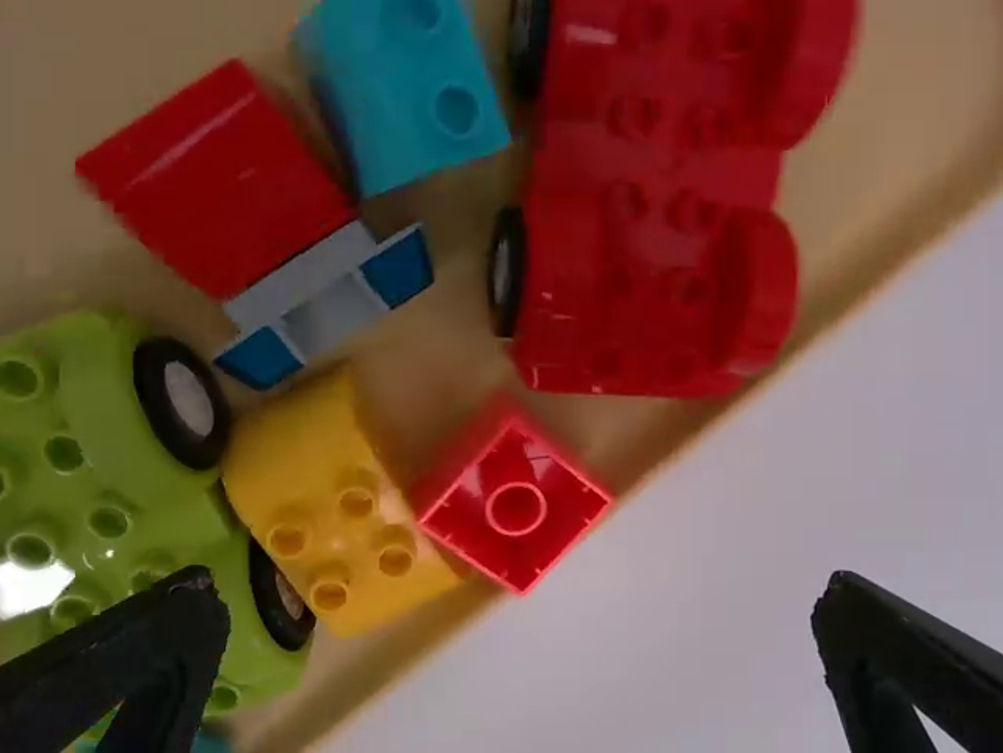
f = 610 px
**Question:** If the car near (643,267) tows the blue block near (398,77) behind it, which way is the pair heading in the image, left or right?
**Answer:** right

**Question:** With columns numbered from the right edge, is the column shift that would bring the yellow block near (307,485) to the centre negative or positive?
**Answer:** negative

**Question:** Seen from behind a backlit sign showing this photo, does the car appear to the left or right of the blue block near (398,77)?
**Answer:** left

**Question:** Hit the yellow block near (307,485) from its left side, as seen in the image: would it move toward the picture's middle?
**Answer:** yes

